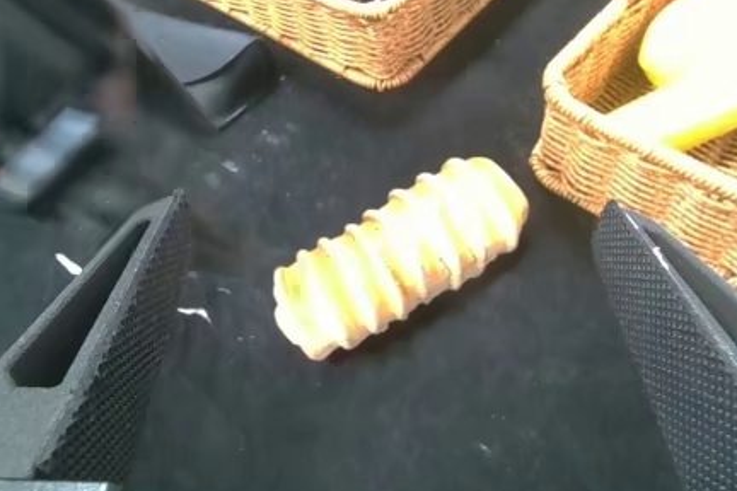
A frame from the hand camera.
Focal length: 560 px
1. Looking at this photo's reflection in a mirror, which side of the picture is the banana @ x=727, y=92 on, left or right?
left
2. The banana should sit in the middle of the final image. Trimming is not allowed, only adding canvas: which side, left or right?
right
